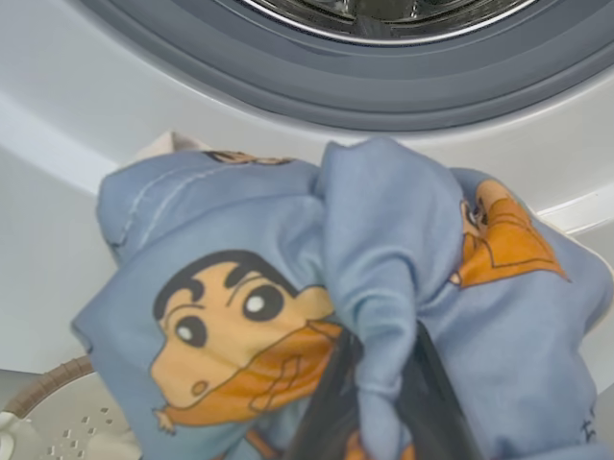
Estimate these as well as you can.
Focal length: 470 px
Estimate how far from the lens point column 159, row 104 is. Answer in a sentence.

Measured from the camera, point column 159, row 104 is 0.234 m away.

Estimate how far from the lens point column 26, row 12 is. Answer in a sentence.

Measured from the camera, point column 26, row 12 is 0.212 m away.

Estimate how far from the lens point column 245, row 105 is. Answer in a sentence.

Measured from the camera, point column 245, row 105 is 0.232 m away.

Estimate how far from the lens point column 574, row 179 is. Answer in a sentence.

Measured from the camera, point column 574, row 179 is 0.232 m away.

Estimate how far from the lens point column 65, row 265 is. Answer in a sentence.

Measured from the camera, point column 65, row 265 is 0.308 m away.

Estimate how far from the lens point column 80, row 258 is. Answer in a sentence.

Measured from the camera, point column 80, row 258 is 0.301 m away.

